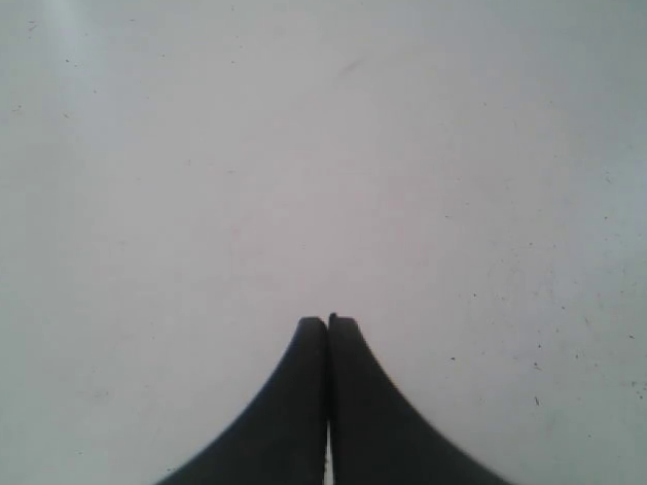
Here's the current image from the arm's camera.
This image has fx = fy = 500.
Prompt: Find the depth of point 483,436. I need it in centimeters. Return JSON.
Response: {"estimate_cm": 21.7}

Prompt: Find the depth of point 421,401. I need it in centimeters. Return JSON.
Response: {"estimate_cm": 22.4}

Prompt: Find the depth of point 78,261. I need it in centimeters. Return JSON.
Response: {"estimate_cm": 25.4}

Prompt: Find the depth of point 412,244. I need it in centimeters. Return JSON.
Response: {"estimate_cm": 28.2}

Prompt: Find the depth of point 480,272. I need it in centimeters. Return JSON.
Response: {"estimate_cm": 27.4}

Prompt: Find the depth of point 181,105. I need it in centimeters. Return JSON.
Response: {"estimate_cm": 34.4}

